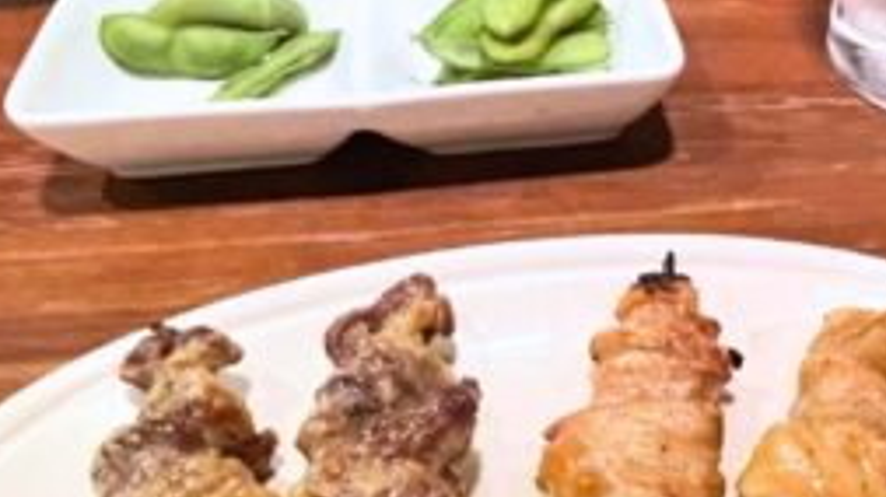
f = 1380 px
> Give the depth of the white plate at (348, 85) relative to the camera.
About 34.2 centimetres.
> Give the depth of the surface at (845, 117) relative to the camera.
About 35.1 centimetres.
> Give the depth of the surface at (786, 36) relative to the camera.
About 38.2 centimetres.
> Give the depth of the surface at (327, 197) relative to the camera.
About 32.6 centimetres.
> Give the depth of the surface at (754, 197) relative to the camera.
About 32.6 centimetres.
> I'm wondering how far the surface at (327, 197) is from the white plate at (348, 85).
About 3.1 centimetres.
